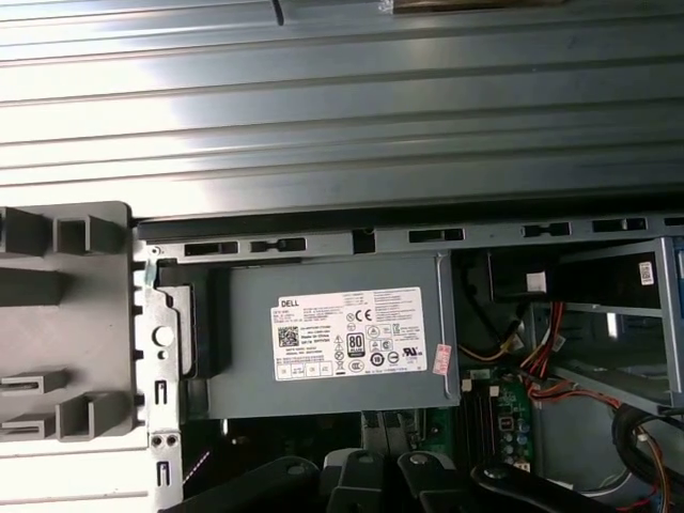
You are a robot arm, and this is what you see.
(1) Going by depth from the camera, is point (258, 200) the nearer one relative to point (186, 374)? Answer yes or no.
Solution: No
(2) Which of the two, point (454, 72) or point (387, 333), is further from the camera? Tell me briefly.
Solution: Comparing point (454, 72) with point (387, 333), the object at greater depth is point (454, 72).
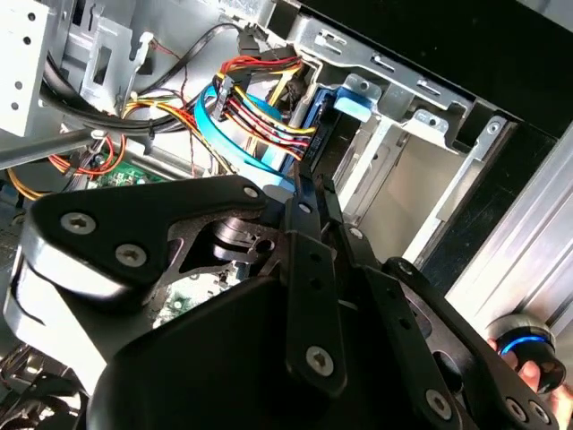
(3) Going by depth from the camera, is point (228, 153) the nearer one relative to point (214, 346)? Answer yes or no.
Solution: No
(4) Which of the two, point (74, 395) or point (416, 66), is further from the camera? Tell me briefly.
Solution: Comparing point (74, 395) with point (416, 66), the object at greater depth is point (74, 395).
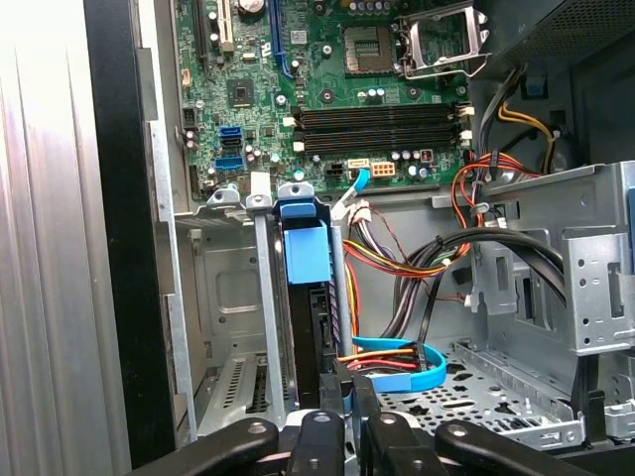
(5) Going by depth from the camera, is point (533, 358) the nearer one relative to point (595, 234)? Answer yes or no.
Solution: No
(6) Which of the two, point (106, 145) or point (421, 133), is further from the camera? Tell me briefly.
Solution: Comparing point (106, 145) with point (421, 133), the object at greater depth is point (421, 133).
